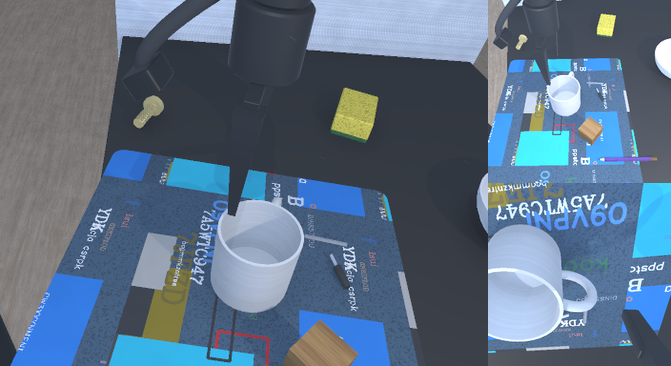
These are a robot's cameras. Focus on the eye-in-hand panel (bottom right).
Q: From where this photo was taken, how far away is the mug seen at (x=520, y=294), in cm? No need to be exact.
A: 23cm.
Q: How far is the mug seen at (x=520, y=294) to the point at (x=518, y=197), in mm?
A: 113mm.
